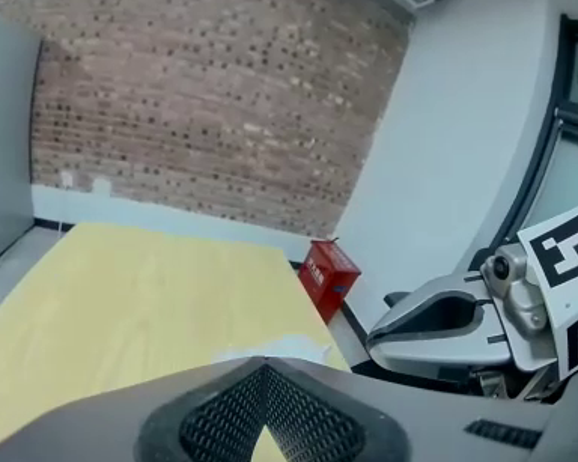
How do point (343,249) and point (404,333) compare, which is closer to the camera?
Answer:
point (404,333)
Kindly provide the distance between point (404,333) and point (56,273).
Answer:
53.2 centimetres
Which one is closer up, point (404,364) or point (56,273)?
Answer:
point (404,364)
For this photo, is point (268,458) or point (380,60) closer to the camera?
Answer:
point (268,458)
How far does the camera sit from point (231,95)?
Answer:
136.4 centimetres
I'd like to know the distance between point (268,458) and point (231,95).
Answer:
169.2 centimetres
So how far is point (380,60) from point (343,249)?
Answer:
155.3 centimetres
